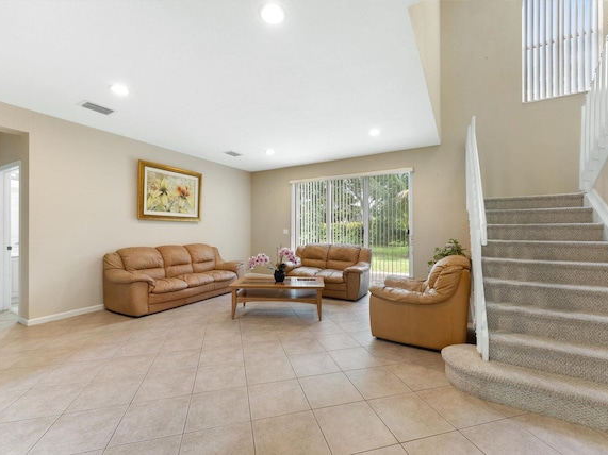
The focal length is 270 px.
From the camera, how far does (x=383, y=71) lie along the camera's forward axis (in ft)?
8.33

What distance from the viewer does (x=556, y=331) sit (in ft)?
6.95

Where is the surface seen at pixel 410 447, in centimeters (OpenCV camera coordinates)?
(58, 120, 150)

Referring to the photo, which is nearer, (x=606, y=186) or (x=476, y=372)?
(x=476, y=372)

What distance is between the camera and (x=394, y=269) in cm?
517

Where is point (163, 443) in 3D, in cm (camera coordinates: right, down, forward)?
(-79, 121, 151)

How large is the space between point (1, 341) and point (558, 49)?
26.6 feet

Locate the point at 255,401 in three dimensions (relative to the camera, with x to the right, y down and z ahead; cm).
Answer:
(-34, 121, 189)

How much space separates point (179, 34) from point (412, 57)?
1896 millimetres

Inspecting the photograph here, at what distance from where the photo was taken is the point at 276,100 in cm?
307

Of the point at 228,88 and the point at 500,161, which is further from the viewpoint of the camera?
the point at 500,161

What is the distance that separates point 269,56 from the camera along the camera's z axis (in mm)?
2281

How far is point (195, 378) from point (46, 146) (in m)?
3.53

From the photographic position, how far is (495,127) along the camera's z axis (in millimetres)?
4369

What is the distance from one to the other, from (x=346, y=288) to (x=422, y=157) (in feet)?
8.72

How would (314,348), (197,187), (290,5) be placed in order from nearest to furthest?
(290,5) → (314,348) → (197,187)

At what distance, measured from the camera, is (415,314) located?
2720 millimetres

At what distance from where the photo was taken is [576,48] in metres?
4.02

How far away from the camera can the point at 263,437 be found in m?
1.57

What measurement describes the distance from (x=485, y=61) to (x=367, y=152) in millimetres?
2276

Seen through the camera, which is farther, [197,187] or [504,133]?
[197,187]

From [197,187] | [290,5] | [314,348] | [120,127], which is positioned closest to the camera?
[290,5]

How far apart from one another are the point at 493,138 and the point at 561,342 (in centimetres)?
344
